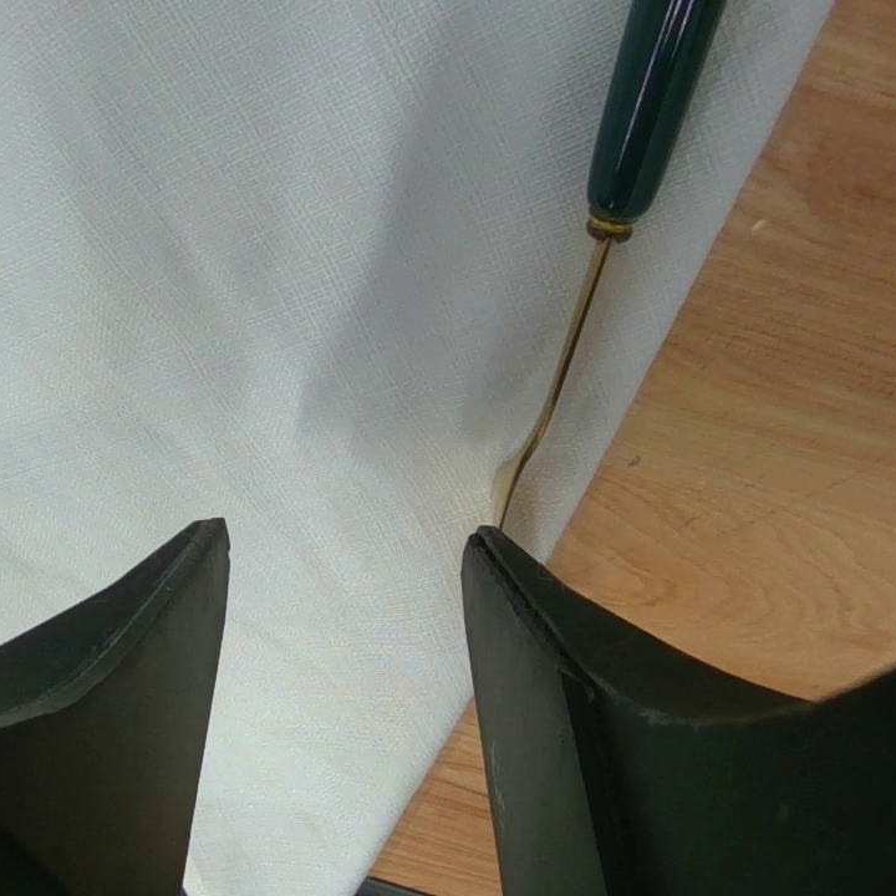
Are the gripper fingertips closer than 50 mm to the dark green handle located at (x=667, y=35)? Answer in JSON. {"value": false}
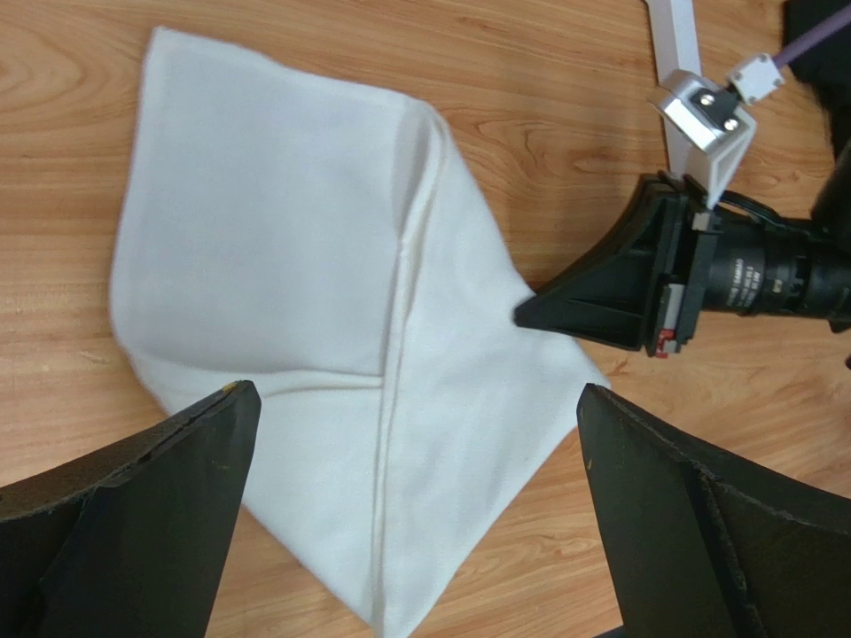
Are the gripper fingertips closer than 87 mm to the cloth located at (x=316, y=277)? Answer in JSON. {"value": false}
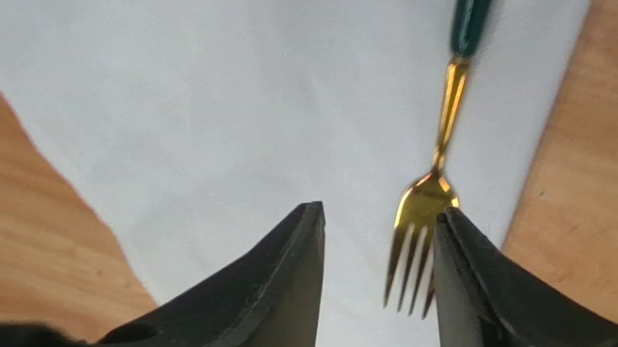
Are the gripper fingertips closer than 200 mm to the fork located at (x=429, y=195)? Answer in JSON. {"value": true}
